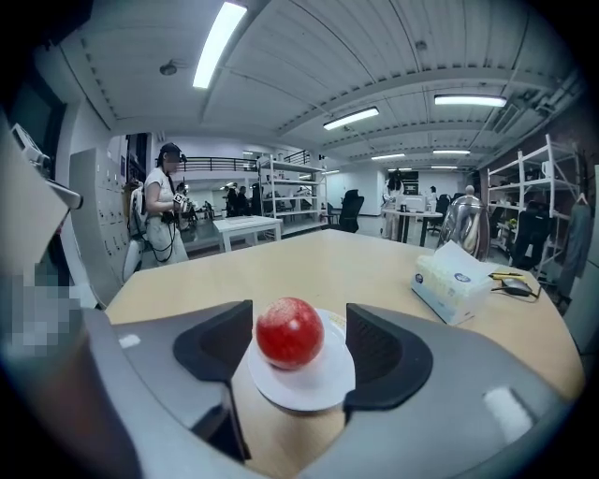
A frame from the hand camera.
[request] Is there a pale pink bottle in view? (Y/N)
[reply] N
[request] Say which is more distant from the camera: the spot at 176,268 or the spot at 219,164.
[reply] The spot at 219,164, by depth.
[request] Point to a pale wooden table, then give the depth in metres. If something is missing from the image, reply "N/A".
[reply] 328,262, 0.42 meters
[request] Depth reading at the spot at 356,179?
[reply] 4.89 meters.
